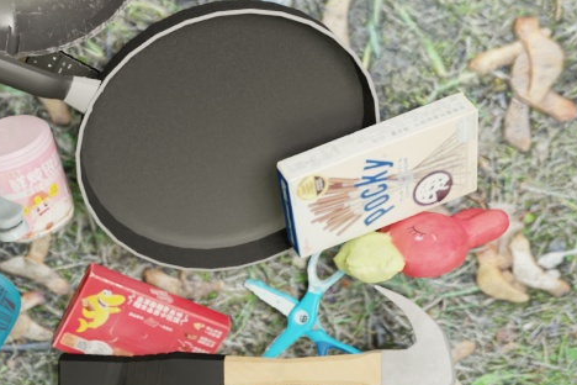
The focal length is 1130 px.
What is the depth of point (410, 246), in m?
0.86
